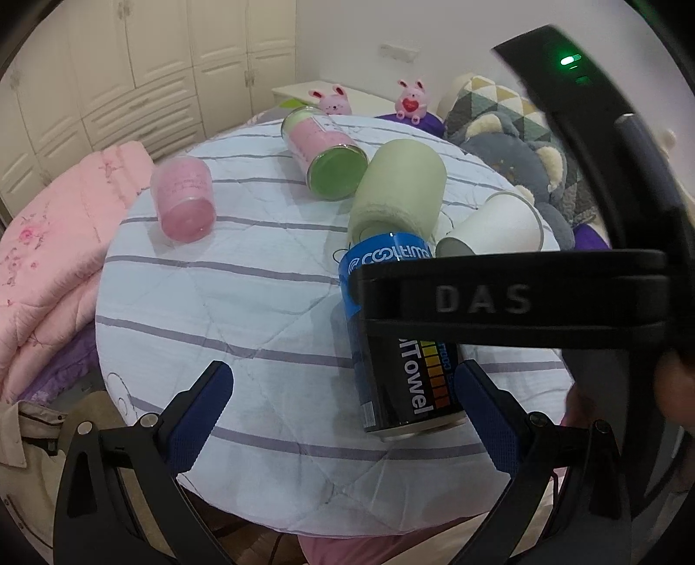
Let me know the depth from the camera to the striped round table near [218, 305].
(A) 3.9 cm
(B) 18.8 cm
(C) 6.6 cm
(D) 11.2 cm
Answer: B
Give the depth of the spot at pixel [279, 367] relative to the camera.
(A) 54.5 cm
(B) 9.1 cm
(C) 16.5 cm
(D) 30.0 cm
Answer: C
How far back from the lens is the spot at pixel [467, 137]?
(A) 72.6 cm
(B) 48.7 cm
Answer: A
